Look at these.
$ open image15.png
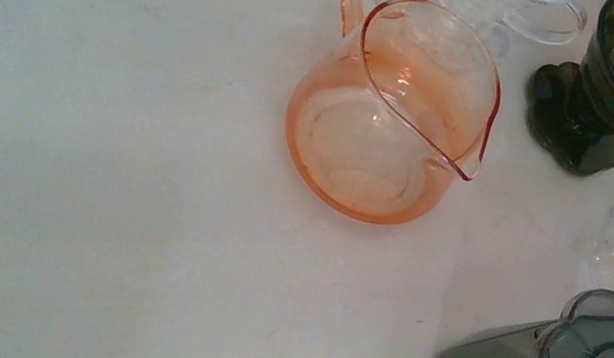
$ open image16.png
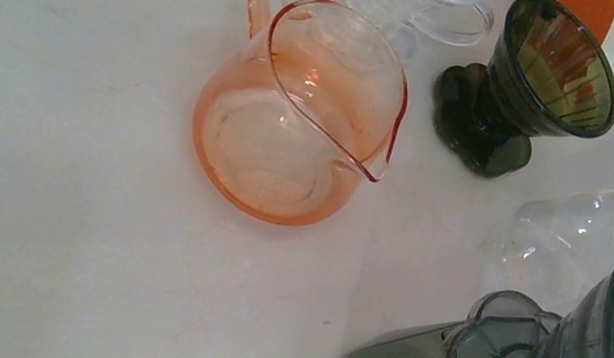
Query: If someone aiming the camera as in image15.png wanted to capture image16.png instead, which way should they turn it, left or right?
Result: right
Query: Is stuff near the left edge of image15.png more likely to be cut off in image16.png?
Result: yes
